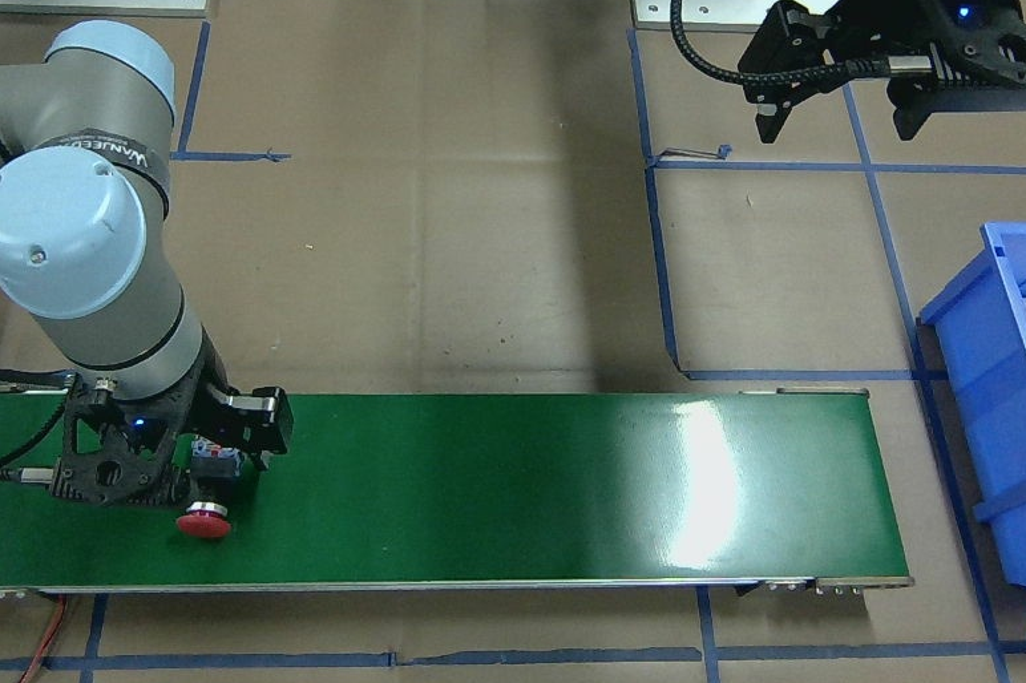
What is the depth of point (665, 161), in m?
0.99
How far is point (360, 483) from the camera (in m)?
0.74
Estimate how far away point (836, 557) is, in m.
0.72
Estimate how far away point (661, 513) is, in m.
0.74
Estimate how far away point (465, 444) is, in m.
0.76
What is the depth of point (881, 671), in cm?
74.5
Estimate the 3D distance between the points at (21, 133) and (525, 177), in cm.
54.4
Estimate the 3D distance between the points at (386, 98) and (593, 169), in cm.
23.7
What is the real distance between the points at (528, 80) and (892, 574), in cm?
60.6
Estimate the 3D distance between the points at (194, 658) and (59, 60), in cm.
47.4
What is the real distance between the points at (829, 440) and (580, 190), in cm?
34.7
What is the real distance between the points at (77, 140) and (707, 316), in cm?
60.3
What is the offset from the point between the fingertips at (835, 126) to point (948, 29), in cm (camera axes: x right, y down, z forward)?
-1.2, -2.4, -17.1
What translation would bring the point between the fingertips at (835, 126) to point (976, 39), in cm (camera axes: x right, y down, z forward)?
-0.1, -1.9, -17.5
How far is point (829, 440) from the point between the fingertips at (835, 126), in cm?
30.5
